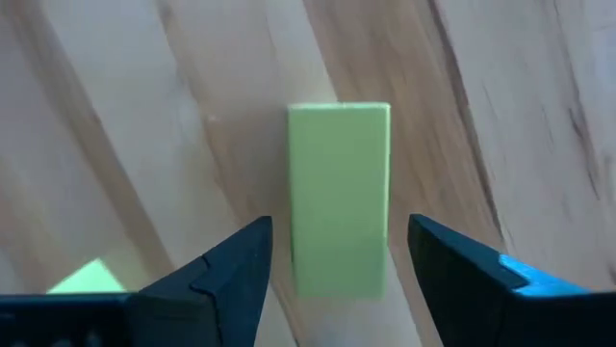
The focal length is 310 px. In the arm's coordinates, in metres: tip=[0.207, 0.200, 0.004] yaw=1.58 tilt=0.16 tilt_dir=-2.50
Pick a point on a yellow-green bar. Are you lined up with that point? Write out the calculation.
Yellow-green bar: at (339, 198)
Where the gripper would land: (343, 227)
Offset right in the image ≈ -0.001 m
Offset up in the image ≈ 0.015 m
Image right, in the arm's axes = (cos(yaw), sin(yaw)) = (cos(1.58), sin(1.58)) = (-0.009, 1.000)
Image up, in the arm's axes = (-sin(yaw), cos(yaw)) = (-1.000, -0.009)
Move = offset right × image right + offset up × image up = -0.001 × (-0.009, 1.000) + 0.015 × (-1.000, -0.009) = (-0.015, -0.001) m
Goal = tip + move = (0.207, 0.200) + (-0.015, -0.001) = (0.192, 0.199) m
Distance to move = √((-0.015)² + (-0.001)²) = 0.015 m
Lined up (within 0.02 m)? 0.015 < 0.02, so yes
